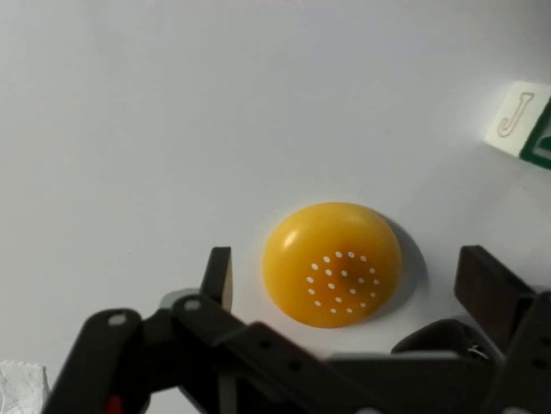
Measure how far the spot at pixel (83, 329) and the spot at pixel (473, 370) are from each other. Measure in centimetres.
9.2 centimetres

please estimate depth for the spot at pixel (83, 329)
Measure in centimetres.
10.3 centimetres

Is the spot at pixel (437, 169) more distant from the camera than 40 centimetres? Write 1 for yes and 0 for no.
0

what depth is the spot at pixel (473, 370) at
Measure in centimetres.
9.3 centimetres

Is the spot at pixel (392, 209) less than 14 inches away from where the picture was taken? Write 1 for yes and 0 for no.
1

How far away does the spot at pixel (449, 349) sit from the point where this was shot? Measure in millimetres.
201 millimetres

